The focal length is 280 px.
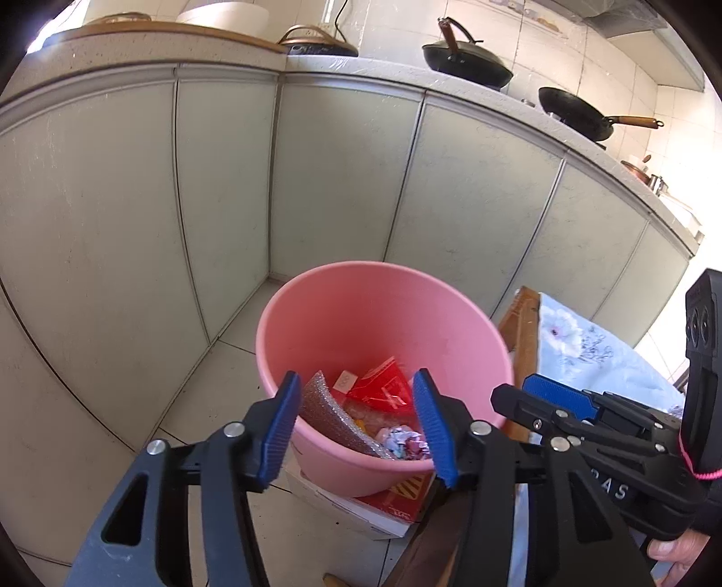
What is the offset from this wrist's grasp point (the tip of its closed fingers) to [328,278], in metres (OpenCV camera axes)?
(-0.032, -0.064, 0.157)

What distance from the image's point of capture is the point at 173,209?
40.7cm

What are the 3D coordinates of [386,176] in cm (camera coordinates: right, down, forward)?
(7.1, -33.7, 66.8)

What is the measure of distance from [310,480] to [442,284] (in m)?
0.32

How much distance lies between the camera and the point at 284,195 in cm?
76.1

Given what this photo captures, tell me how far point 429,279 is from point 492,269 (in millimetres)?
556

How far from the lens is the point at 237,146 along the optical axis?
0.52 meters

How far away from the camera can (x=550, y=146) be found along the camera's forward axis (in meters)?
0.49

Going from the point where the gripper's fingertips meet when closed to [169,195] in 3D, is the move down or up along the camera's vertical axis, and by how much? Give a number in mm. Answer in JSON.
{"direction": "up", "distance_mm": 231}

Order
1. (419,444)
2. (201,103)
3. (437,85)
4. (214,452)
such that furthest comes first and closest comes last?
(437,85)
(201,103)
(419,444)
(214,452)

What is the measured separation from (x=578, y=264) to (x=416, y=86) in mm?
687

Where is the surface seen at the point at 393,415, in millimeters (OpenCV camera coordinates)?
(46, 144, 348)

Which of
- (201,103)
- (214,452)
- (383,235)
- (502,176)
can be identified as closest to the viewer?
(214,452)

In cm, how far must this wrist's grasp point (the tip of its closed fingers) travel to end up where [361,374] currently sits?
26.4

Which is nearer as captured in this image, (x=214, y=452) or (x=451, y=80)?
(x=214, y=452)

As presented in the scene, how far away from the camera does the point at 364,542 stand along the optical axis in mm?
427

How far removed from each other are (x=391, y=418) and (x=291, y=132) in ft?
2.37

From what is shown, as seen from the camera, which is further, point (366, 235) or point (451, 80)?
point (366, 235)

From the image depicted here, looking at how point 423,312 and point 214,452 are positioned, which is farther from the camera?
point 423,312

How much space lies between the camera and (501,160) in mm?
562

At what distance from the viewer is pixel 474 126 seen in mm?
530

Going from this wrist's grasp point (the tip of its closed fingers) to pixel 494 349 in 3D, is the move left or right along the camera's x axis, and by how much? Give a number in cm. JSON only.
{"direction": "right", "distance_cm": 13.1}

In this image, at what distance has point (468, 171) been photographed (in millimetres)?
606

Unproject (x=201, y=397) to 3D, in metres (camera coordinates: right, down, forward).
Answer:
(-0.404, 0.232, 0.602)

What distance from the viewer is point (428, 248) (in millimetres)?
766

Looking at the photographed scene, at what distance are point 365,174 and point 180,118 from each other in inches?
18.96

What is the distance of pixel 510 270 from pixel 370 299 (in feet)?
2.00
